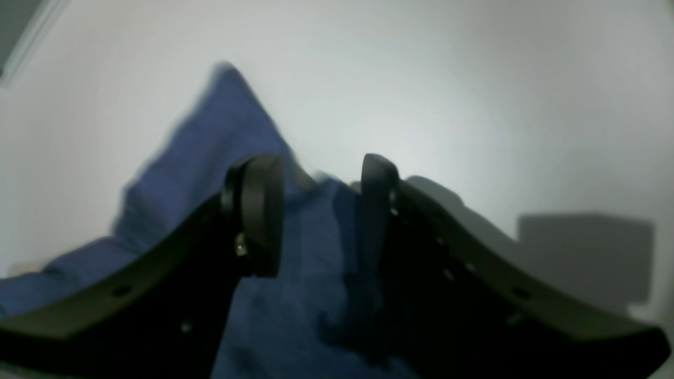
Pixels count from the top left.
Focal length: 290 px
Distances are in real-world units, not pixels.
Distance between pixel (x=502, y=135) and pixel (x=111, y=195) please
360 mm

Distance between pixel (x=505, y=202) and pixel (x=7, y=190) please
625 mm

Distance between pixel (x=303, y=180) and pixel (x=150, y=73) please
211 mm

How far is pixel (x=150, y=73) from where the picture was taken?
283 mm

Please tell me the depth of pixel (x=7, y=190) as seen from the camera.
411 mm

